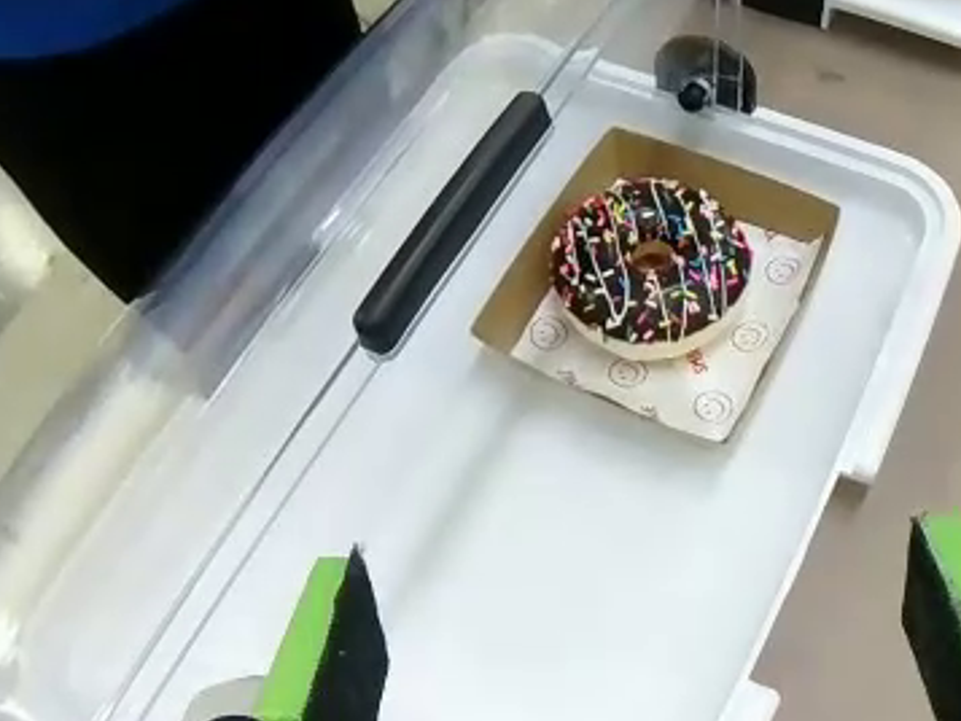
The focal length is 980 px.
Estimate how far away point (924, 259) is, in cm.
46.0
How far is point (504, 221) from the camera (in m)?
0.509
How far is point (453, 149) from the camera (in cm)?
30.6
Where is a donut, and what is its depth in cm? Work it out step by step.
Location: (647, 259)
Opposite edges: (583, 332), (714, 201)
Apparent size = √((714 - 583)² + (332 - 201)²) = 185 px
Actual size ≈ 9.0 cm
Depth = focal length × actual size / apparent size = 980 × 9.0 / 185 = 47.7 cm
